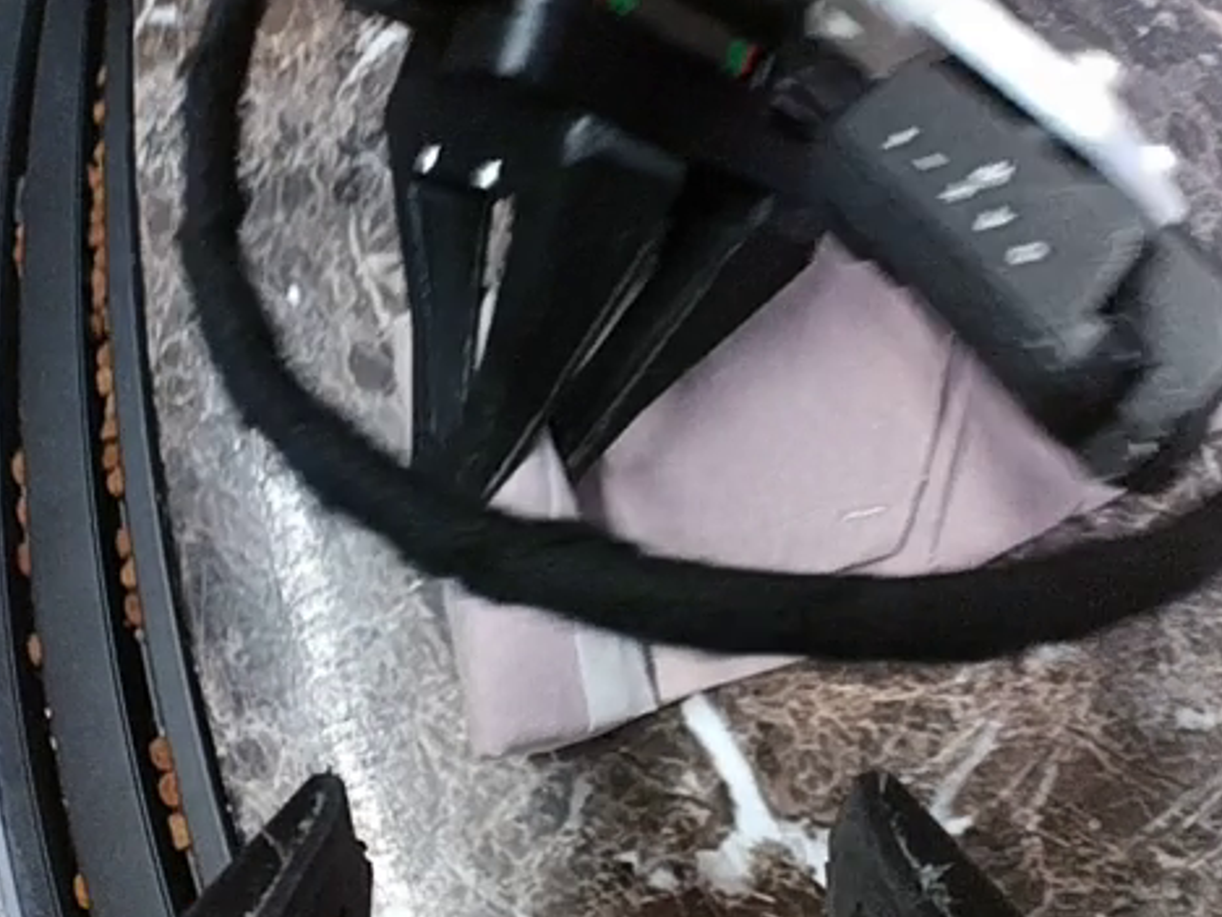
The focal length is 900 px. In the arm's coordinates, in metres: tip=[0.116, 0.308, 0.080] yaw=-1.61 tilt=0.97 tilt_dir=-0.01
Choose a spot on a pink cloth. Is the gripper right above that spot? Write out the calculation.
Pink cloth: pixel (839, 440)
Going straight down, the gripper lands at: (614, 867)
Offset right in the picture ≈ 0.050 m
Offset up in the picture ≈ 0.085 m
Picture right, in the arm's axes = (cos(yaw), sin(yaw)) = (cos(-1.61), sin(-1.61)) = (-0.039, -0.999)
Picture up, in the arm's axes = (-sin(yaw), cos(yaw)) = (0.999, -0.039)
Move = offset right × picture right + offset up × picture up = 0.050 × (-0.039, -0.999) + 0.085 × (0.999, -0.039) = (0.083, -0.053) m
New position = tip + move = (0.116, 0.308) + (0.083, -0.053) = (0.199, 0.255) m
Distance to move = √(0.083² + (-0.053)²) = 0.098 m
Lined up (within 0.02 m)? 0.098 ≥ 0.02, so no
